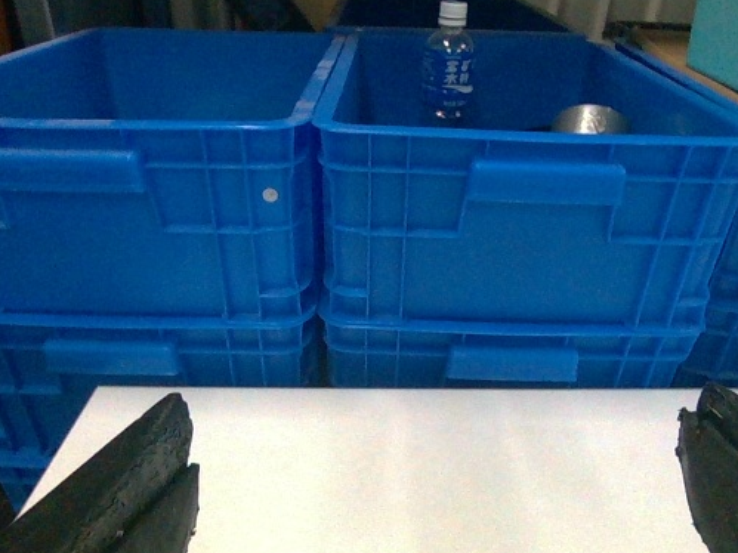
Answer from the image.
The point at <454, 172> lies at roughly 40 cm from the camera.
The point at <187, 385> is at a depth of 50 cm.
The point at <46, 148> lies at roughly 40 cm from the camera.
Comparing the point at <11, 252> and the point at <352, 61>, the smaller distance from the camera belongs to the point at <11, 252>.
Comparing how far the point at <284, 429> and the point at <676, 53> are from the camera, the farther is the point at <676, 53>.
